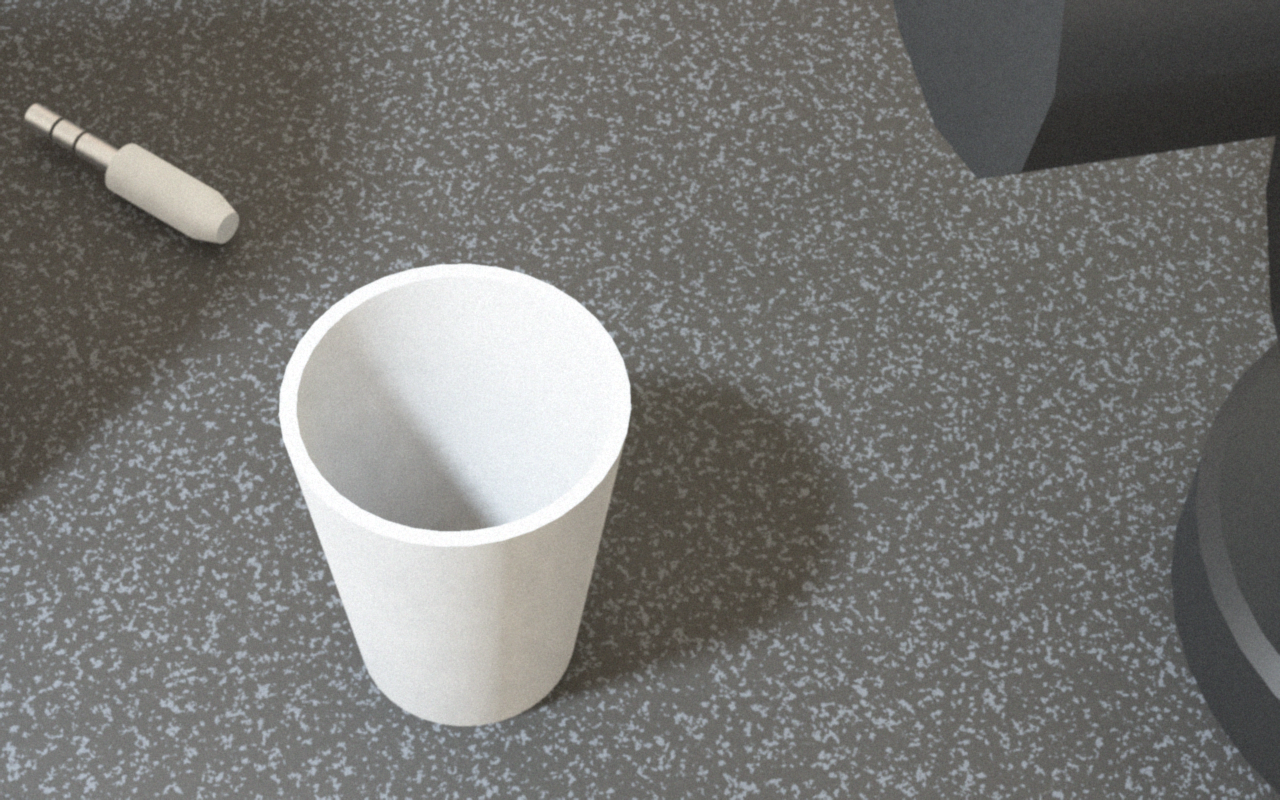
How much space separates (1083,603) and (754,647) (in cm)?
7.3

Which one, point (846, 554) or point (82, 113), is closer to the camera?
point (846, 554)

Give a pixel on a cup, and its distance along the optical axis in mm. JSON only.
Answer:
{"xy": [459, 451], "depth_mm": 537}

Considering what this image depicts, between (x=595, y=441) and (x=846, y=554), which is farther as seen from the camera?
(x=846, y=554)

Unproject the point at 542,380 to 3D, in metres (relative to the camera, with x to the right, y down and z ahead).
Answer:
(-0.020, -0.004, 0.514)

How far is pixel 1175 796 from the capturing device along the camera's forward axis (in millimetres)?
530

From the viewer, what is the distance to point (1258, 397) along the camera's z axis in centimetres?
54.9

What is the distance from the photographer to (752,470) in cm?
57.7

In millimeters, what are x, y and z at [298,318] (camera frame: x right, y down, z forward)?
(-80, -19, 599)

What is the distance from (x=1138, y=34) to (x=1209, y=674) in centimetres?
20.1

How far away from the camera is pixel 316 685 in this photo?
21.29 inches

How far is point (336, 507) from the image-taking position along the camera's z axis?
0.467m

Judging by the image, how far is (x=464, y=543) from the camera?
18.22 inches

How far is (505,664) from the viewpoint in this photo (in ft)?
1.681

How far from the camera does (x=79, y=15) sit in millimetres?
656

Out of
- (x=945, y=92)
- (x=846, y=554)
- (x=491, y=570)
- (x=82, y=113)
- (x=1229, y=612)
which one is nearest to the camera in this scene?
(x=945, y=92)

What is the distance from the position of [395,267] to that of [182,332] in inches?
2.07

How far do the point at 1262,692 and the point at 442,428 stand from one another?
0.175 meters
